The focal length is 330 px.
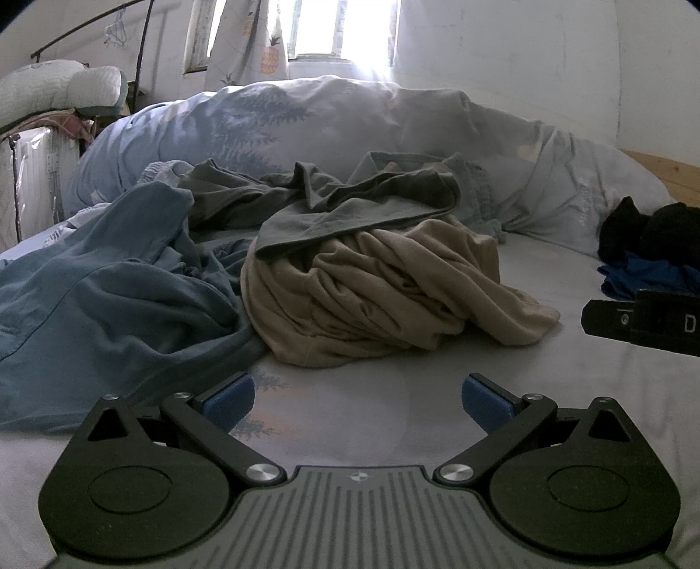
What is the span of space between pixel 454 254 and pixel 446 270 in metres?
0.036

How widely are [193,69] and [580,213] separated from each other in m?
1.538

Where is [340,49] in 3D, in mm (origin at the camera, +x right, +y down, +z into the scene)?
(-94, -1038, 1064)

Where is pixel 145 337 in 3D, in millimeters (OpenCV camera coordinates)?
(-147, 26, 185)

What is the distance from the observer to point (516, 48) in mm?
930

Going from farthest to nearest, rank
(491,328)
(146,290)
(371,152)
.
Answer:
(371,152) > (491,328) > (146,290)

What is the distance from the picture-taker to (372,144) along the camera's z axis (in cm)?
56.2

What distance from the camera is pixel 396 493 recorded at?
51 mm

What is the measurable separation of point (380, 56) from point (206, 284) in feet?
4.291

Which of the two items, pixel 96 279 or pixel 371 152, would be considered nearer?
pixel 96 279

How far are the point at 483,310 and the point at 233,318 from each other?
0.175m

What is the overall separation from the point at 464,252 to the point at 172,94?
1468 mm

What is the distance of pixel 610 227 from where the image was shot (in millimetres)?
588

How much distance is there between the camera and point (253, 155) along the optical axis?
21.45 inches

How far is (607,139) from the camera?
3.443 ft

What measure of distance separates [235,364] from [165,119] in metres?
0.676

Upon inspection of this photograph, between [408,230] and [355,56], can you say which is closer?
[408,230]

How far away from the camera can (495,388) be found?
0.117 m

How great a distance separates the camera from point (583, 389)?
21.0 centimetres

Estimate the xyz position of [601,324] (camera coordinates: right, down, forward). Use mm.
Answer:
(112, 12, 123)

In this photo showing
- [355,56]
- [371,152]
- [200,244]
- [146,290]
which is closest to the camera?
[146,290]

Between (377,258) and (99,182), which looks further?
(99,182)

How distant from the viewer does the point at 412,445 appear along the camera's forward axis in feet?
0.531
